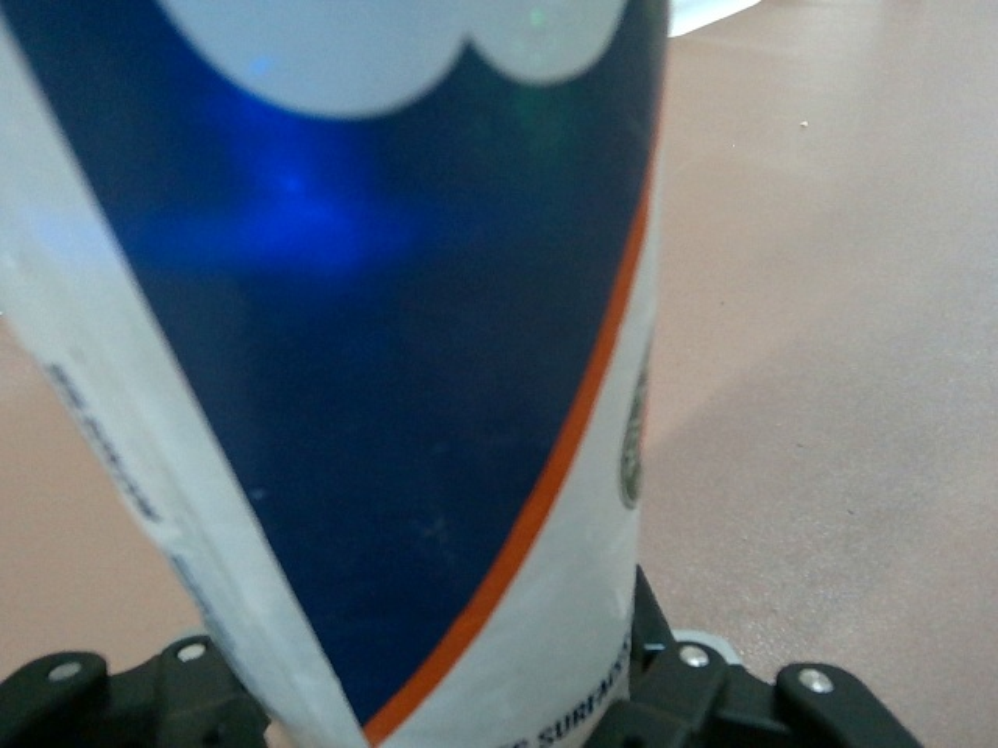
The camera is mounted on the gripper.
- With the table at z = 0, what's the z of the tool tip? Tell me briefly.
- The drop is 21 mm.
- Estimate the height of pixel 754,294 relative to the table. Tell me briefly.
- Its height is 0 mm.
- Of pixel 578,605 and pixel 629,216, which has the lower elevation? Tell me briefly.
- Pixel 578,605 is lower.
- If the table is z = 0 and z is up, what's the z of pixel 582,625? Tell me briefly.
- Its height is 90 mm.
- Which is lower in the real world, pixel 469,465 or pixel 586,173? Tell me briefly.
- Pixel 469,465 is lower.
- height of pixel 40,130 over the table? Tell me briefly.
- Its height is 162 mm.
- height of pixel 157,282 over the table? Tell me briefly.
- Its height is 149 mm.
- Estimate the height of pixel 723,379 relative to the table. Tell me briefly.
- Its height is 0 mm.
